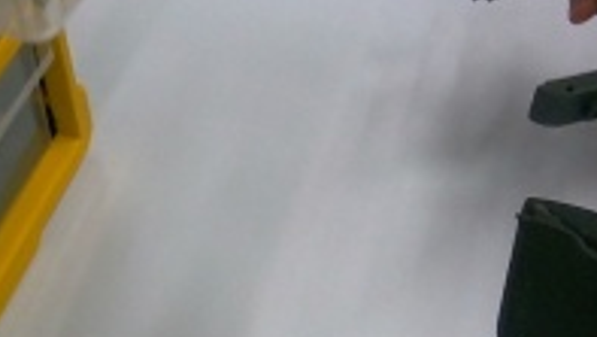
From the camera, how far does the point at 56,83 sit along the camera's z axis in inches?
13.06

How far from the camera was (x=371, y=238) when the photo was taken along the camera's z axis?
375 mm

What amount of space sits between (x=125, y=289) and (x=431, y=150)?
0.668ft

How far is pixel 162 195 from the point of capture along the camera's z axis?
374 mm

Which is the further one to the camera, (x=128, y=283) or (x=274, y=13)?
(x=274, y=13)

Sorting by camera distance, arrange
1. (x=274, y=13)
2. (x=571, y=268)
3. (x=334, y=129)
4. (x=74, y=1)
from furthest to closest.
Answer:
(x=274, y=13) > (x=334, y=129) > (x=74, y=1) > (x=571, y=268)

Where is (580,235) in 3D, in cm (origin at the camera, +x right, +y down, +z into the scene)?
(3.4, 0.8, 8.8)

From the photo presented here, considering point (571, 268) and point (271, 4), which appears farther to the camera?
point (271, 4)

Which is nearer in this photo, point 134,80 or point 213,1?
point 134,80

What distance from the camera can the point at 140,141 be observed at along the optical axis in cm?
39.6

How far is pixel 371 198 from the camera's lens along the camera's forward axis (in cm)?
39.3

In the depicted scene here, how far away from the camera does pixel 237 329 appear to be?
0.330 meters

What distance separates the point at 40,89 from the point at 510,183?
0.894 ft

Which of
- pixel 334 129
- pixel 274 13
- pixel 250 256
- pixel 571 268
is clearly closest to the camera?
pixel 571 268

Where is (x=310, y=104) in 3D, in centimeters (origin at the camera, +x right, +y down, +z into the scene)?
(0.6, -4.0, 43.2)

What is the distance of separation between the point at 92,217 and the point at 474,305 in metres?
0.210

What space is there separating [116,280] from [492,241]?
207 mm

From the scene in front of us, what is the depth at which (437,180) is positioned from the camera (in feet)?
1.334

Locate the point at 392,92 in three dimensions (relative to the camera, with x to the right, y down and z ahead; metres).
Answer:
(0.058, -0.048, 0.448)

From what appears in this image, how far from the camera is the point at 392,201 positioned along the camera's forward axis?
393mm

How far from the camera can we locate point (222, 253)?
0.356m

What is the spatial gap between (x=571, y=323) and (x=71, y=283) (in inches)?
11.44

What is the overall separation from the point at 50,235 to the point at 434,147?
235mm
